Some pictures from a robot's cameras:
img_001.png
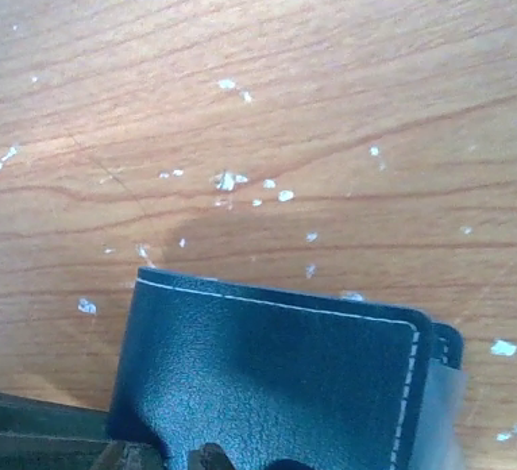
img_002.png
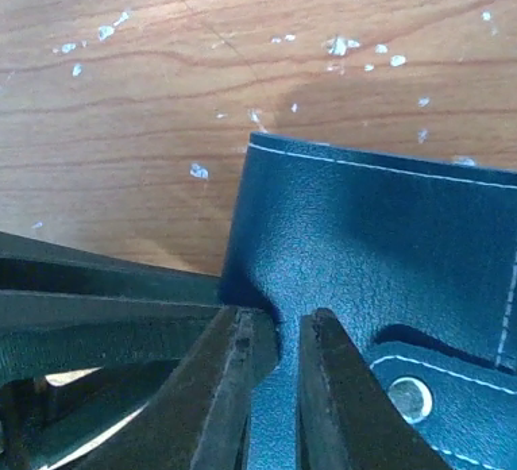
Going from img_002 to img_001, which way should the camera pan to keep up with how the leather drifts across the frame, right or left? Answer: Left
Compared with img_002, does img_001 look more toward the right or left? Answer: Right
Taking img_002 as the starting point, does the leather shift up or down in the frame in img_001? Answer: Down
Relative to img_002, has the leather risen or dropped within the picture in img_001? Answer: Dropped
